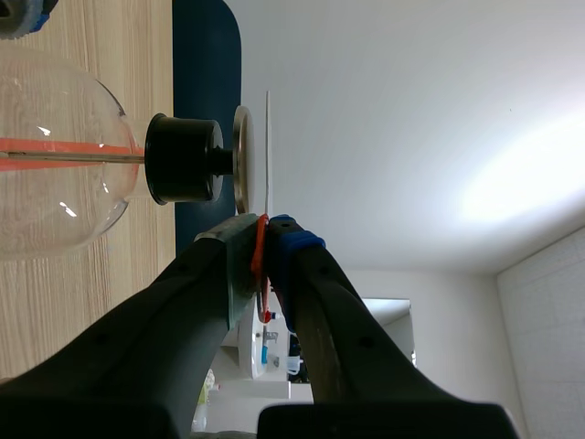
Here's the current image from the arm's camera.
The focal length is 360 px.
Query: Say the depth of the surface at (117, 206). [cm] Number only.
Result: 15.5
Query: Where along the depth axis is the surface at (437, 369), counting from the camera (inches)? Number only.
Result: 91.4
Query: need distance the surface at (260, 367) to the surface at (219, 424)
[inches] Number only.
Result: 16.0
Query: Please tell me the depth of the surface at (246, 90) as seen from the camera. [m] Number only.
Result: 1.136
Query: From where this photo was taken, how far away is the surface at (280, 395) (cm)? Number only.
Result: 213.5
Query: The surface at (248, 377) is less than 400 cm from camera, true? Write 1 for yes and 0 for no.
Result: 1
